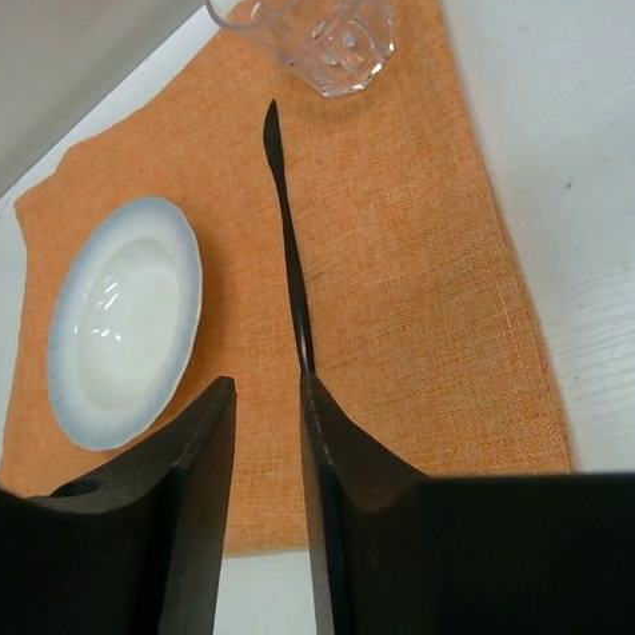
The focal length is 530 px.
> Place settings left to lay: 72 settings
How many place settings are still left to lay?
72 settings
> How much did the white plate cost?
I can't tell the plate's price from the photo.
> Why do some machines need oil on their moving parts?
Oil reduces friction, so the parts move smoothly and wear out more slowly.
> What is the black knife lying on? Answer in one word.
Cloth
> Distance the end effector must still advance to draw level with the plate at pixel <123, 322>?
17.4 centimeters
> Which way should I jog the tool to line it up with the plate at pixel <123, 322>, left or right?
left
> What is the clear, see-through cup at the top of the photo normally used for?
Holding drinks
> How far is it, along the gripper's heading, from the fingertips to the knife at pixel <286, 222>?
17.2 centimeters
